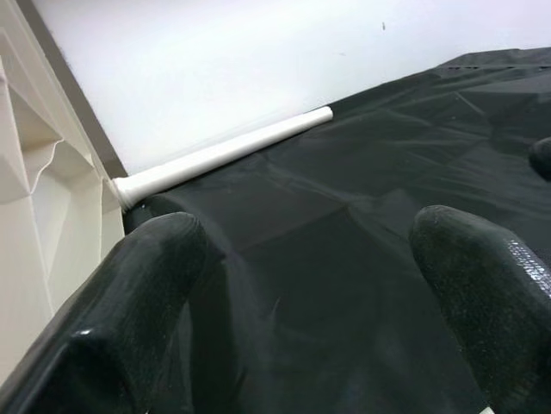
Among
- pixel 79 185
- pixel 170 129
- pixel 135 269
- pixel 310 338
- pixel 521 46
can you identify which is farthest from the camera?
pixel 521 46

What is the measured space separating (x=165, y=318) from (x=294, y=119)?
549mm

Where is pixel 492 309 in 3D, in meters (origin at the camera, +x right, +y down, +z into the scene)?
(0.041, 0.020, 0.066)

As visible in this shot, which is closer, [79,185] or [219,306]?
[219,306]

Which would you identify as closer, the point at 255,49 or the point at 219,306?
the point at 219,306

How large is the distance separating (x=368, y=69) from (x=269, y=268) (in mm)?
525

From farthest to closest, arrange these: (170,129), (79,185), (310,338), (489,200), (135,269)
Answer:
1. (170,129)
2. (79,185)
3. (489,200)
4. (310,338)
5. (135,269)

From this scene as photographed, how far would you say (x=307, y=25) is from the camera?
1.960 ft

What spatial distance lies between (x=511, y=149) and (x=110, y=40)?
0.528 metres

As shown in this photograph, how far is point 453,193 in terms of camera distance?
12.66 inches

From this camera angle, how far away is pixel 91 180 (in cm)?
39.3

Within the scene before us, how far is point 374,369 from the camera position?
0.636 feet

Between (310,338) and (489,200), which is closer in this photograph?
(310,338)

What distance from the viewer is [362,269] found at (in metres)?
0.267

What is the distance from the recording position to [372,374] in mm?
192

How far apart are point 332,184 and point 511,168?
178mm

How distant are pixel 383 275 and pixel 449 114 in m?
0.341

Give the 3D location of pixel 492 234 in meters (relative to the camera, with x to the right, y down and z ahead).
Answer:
(0.044, 0.006, 0.071)

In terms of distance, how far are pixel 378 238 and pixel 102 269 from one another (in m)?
0.258

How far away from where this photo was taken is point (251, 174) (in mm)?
498

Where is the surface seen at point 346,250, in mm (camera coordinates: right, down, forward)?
(58, 38, 292)

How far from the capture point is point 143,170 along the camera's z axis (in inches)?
22.41

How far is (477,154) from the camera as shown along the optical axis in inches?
14.73
